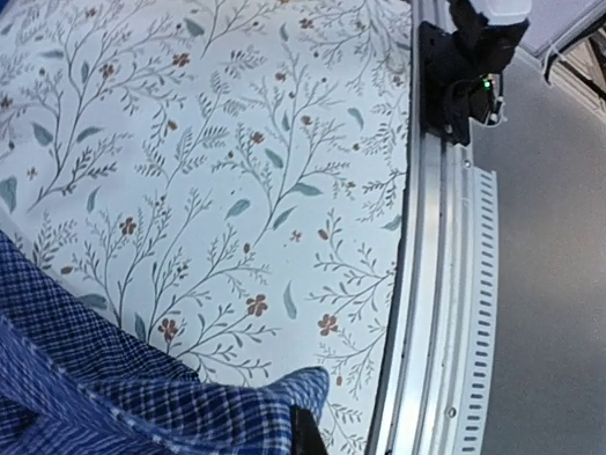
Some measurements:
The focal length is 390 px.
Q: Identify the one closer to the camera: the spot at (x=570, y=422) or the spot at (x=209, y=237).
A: the spot at (x=209, y=237)
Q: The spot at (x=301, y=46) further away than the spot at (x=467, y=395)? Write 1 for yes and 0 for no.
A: 1
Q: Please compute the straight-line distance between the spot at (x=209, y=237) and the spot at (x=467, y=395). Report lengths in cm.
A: 29 cm
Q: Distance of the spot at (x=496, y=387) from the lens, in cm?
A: 36 cm
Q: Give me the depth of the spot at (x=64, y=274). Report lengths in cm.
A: 27 cm
